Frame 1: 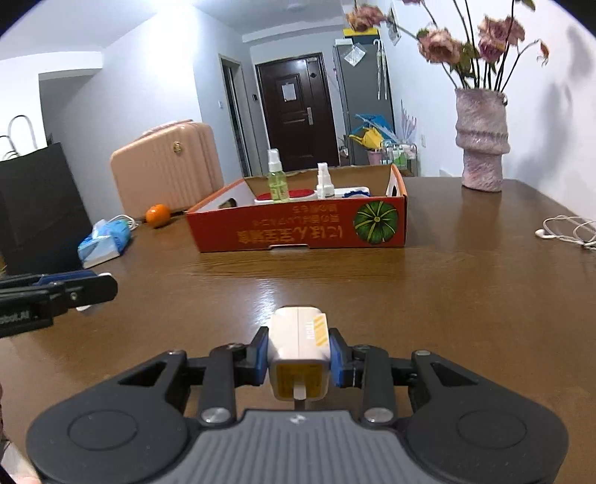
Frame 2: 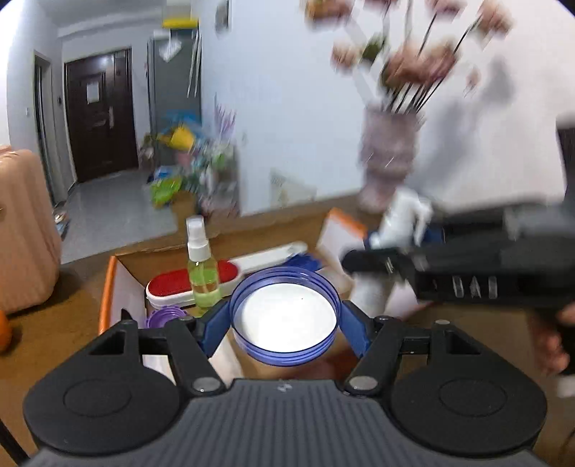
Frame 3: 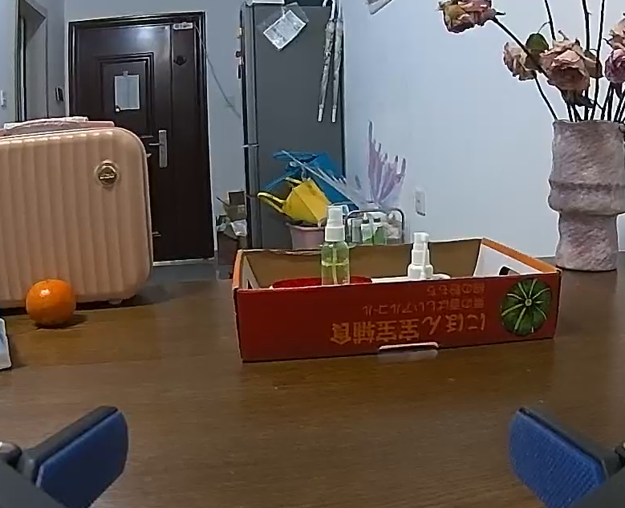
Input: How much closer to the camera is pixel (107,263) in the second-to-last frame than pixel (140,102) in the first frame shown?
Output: 192.3 cm
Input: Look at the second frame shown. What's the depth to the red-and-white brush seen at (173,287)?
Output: 30.4 cm
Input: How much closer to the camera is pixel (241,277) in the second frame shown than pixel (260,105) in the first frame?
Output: 374.1 cm
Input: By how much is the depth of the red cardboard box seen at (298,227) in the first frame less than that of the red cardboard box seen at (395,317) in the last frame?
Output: 18.5 cm
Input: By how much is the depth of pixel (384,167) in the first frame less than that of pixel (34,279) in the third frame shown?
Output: 22.9 cm
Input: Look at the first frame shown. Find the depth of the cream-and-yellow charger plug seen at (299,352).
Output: 11.7 cm
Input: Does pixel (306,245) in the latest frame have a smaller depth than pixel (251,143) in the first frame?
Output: yes
